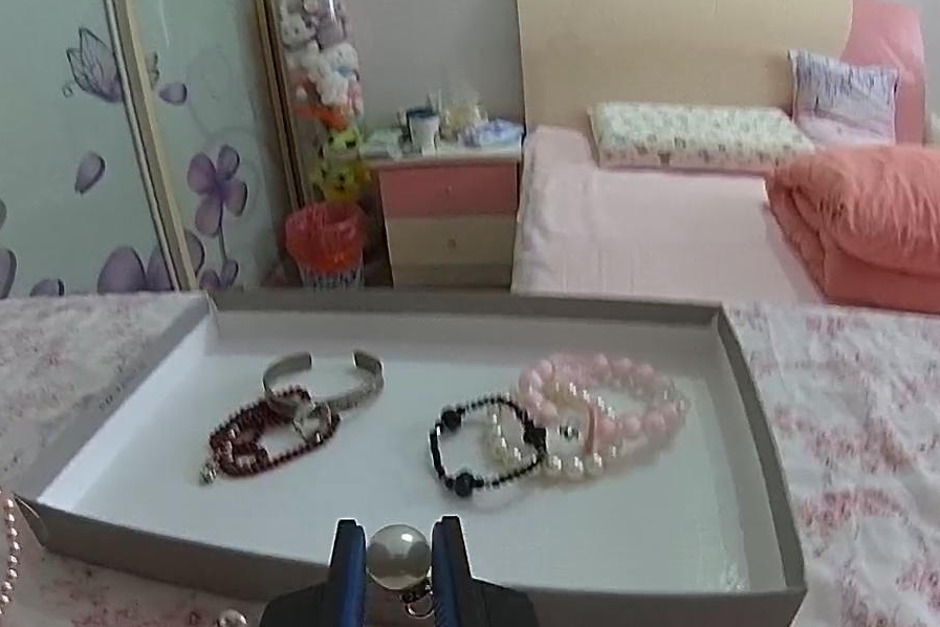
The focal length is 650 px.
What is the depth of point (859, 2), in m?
1.501
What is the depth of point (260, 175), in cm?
212.7
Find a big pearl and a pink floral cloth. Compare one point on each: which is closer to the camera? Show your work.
Big pearl: at (397, 555), depth ≈ 11.7 cm
Pink floral cloth: at (938, 459), depth ≈ 24.8 cm
Compare the depths: 11.7 < 24.8
Closer: big pearl
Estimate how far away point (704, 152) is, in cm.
155.1
